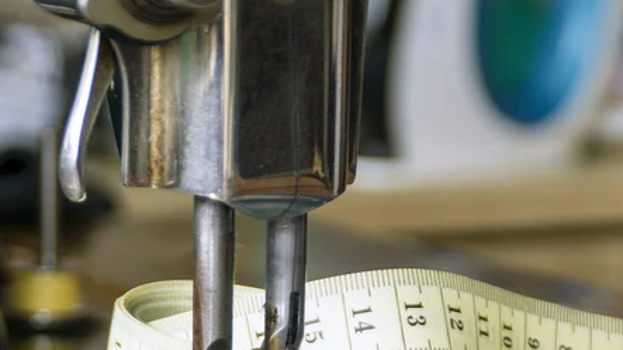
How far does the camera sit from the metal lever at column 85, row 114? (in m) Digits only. 0.391
